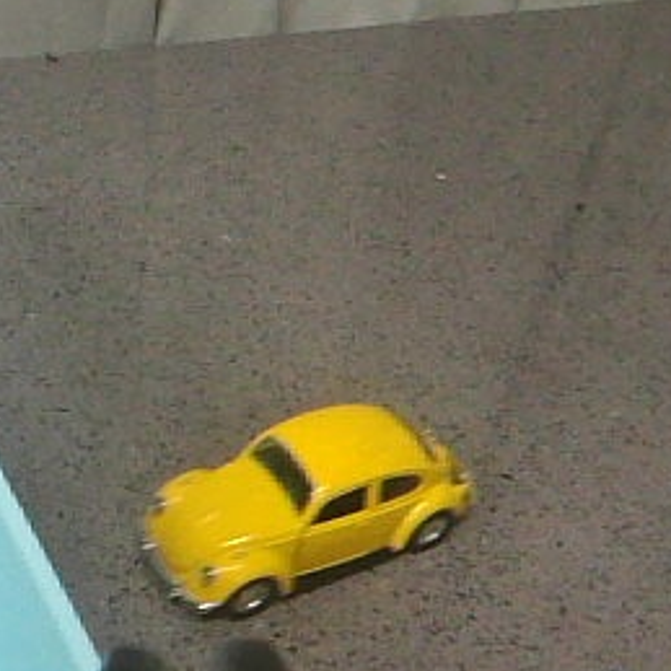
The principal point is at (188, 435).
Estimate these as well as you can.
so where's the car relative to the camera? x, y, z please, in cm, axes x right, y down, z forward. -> (4.5, 1.5, 38.3)
